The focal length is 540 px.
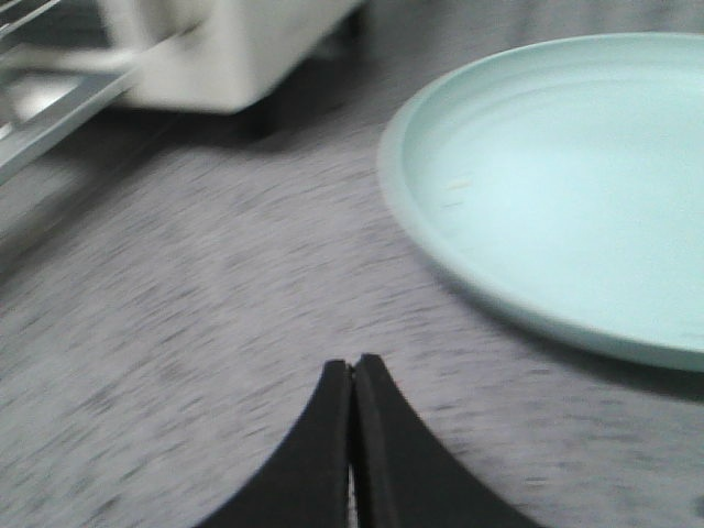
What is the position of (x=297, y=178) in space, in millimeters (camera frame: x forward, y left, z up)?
(254, 28, 35)

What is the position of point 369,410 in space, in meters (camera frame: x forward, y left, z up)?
(0.090, -0.002, -0.026)

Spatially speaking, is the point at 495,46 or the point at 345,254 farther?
the point at 495,46

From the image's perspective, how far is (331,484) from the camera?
0.069m

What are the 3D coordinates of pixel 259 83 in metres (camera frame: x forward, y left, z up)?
(0.244, 0.044, 0.077)

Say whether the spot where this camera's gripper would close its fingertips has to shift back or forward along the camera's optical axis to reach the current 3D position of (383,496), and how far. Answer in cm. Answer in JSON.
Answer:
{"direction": "back", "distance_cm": 5.1}

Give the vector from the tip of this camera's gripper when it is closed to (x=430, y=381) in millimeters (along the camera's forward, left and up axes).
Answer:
(45, -22, -7)

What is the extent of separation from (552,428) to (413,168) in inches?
4.51

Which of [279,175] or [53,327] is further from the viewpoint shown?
[279,175]

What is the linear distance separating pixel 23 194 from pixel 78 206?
36 mm

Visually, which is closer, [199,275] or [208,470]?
[208,470]

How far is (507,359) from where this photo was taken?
165 millimetres

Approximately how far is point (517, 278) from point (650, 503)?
0.077m

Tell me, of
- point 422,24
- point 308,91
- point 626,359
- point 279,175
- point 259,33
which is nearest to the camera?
point 626,359

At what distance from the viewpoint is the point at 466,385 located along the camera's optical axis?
15.9cm

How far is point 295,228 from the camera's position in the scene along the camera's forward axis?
225 mm

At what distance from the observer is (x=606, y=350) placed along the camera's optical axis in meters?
0.144

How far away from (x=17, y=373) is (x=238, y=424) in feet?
0.268

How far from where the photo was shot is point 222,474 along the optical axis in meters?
0.146

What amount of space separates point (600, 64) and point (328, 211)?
0.161 meters

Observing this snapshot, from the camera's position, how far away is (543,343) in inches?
6.60

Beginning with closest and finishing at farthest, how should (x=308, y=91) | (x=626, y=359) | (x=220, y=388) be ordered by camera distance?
(x=626, y=359) < (x=220, y=388) < (x=308, y=91)

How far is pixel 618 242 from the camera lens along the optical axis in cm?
19.4

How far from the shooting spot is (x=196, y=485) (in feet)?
0.474

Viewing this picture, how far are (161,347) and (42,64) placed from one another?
0.609ft

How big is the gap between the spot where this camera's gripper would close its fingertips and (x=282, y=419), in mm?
48

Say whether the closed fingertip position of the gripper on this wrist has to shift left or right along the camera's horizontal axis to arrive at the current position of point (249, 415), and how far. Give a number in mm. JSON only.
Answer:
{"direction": "left", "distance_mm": 32}
